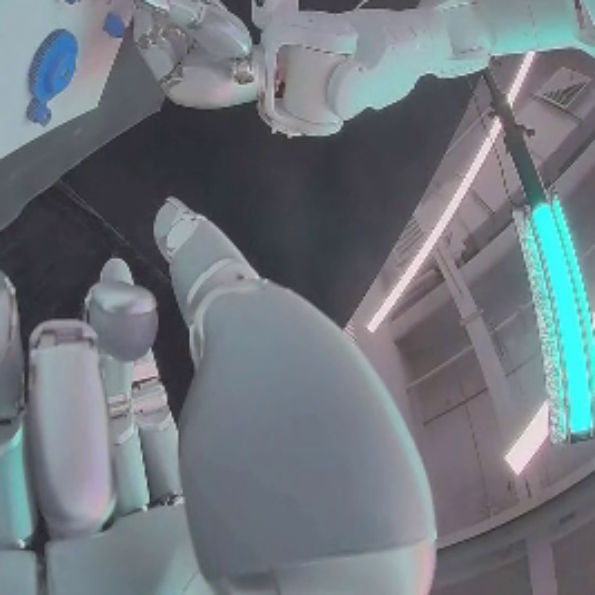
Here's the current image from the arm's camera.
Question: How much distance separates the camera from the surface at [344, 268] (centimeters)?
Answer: 131.7 cm

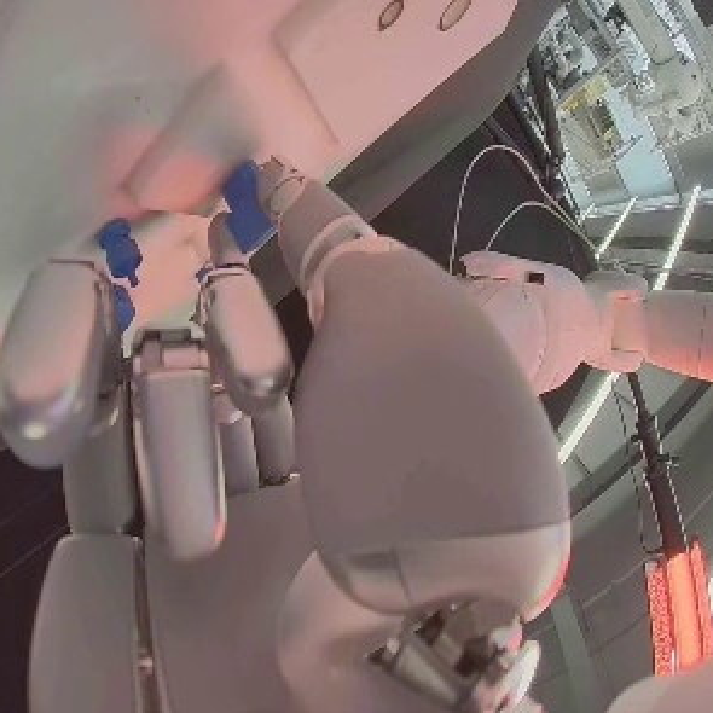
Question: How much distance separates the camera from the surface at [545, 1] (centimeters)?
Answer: 19.3 cm

